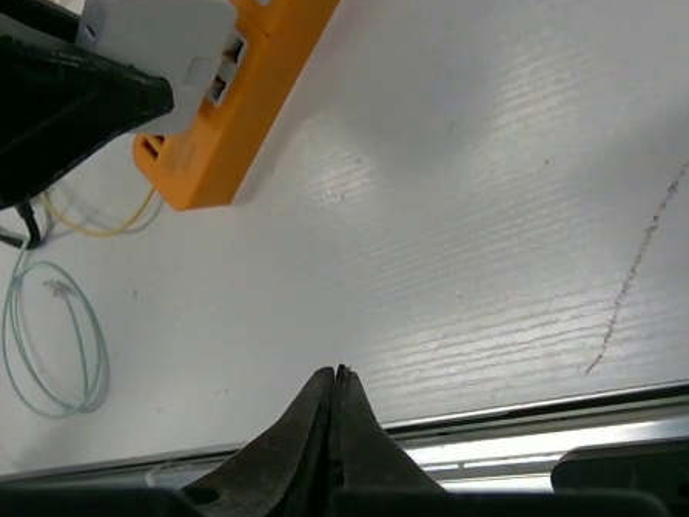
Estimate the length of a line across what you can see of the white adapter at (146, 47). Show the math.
Actual size ~ 5.3 cm
Edge pixels: (79, 29), (217, 67)
Size in pixels = sqrt((217 - 79)**2 + (67 - 29)**2) = 143 px
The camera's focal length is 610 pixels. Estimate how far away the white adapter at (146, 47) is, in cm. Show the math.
Depth = focal length * actual size / size in pixels = 610 * 5.3 / 143 = 22.6 cm
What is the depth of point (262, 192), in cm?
30.9
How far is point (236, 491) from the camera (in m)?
0.077
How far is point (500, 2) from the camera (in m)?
0.221
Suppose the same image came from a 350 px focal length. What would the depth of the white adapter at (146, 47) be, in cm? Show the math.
Depth = focal length * actual size / size in pixels = 350 * 5.3 / 143 = 13.0 cm
